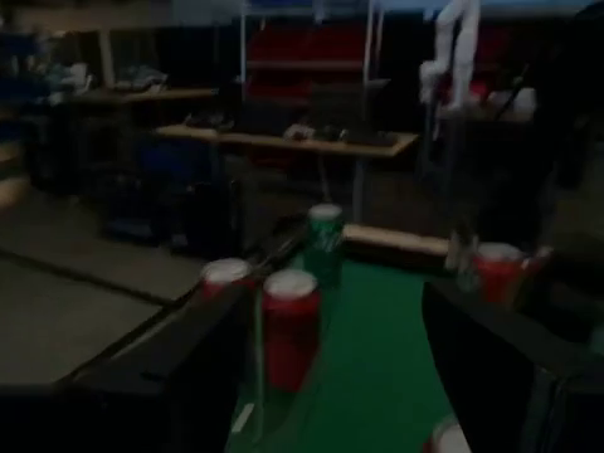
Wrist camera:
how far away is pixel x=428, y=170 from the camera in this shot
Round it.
3.6 meters.

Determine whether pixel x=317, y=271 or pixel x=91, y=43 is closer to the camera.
Pixel x=317, y=271.

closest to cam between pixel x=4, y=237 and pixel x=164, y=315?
Pixel x=164, y=315.

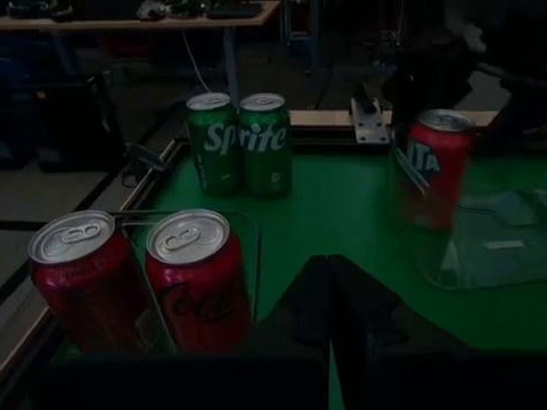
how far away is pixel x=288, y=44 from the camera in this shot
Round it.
3.7 meters.

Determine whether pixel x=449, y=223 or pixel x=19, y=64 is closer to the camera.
Pixel x=449, y=223.

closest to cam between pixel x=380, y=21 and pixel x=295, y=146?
Pixel x=295, y=146.

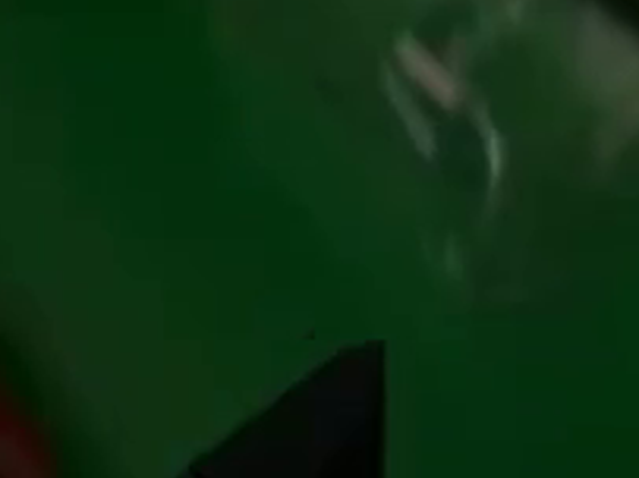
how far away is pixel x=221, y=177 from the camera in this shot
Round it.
0.4 meters.

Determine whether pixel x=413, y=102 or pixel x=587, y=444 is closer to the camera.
Pixel x=587, y=444.

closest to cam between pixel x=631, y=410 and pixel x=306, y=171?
Pixel x=631, y=410.

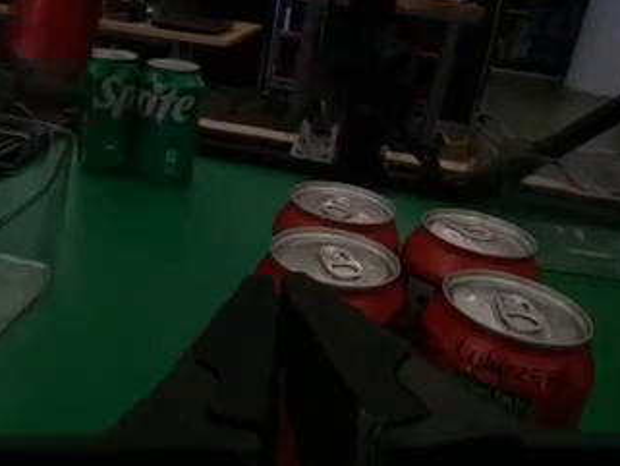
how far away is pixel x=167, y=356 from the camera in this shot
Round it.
0.4 meters.

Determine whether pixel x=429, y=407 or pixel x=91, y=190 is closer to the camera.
Pixel x=429, y=407.

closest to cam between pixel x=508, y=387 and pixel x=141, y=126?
Pixel x=508, y=387.

